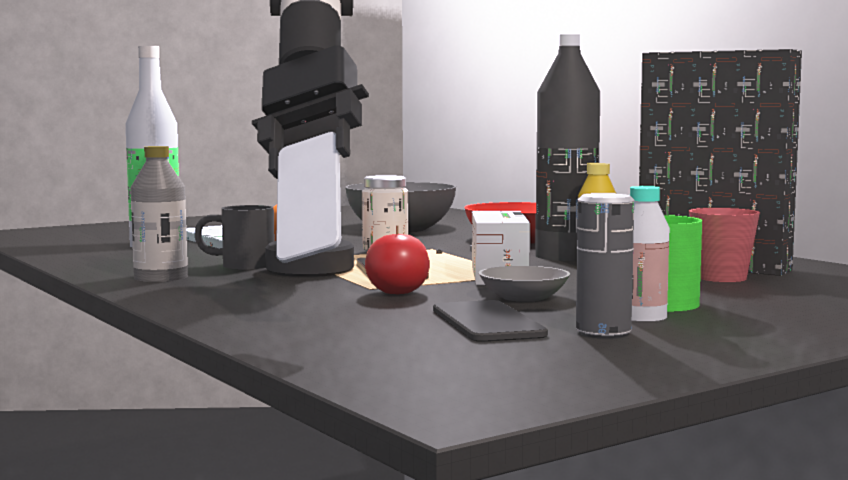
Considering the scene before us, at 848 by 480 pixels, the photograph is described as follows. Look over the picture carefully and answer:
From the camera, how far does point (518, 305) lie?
1203 mm

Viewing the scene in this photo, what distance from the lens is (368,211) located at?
156.9 cm

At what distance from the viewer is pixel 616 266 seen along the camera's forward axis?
102.7 centimetres

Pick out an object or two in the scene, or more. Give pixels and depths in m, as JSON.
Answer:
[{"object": "phone", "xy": [308, 198], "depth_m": 1.089}, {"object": "box", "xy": [725, 139], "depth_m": 1.411}]

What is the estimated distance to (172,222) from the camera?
4.455 feet

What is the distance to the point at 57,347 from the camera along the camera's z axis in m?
3.737

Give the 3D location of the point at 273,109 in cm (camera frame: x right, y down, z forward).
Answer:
(-16.0, -13.8, 116.4)

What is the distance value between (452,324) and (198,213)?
8.945 feet

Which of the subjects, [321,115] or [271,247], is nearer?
[321,115]

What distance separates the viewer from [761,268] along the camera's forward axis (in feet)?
4.607

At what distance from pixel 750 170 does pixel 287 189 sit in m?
0.627

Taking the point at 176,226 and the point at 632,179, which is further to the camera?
the point at 632,179

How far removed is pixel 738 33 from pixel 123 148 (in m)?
2.524

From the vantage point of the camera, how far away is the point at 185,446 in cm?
337.5

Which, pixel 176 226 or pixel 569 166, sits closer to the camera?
pixel 176 226

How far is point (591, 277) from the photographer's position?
1033 millimetres

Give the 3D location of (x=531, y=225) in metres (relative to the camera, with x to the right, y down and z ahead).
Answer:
(0.161, -0.022, 1.645)

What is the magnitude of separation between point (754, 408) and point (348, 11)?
651mm
